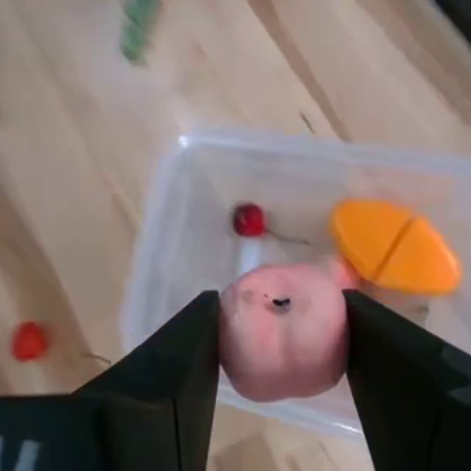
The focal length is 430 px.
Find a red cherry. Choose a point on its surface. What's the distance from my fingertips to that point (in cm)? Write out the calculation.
Where the fingertips would meet: pixel (286, 309), depth ≈ 10.9 cm
Red cherry: pixel (246, 216), depth ≈ 27.0 cm
Forward = object depth − fingertip depth = 27.0 − 10.9 = 16.1 cm
Right of the fingertips ≈ -1.0 cm
Down from the fingertips ≈ -3.2 cm
Straight-line distance = √(forward² + right² + down²) = √(16.1² + (-1.0)² + (-3.2)²) = 16.4 cm
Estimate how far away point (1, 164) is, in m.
0.338
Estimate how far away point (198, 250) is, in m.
0.290
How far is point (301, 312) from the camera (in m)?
0.090
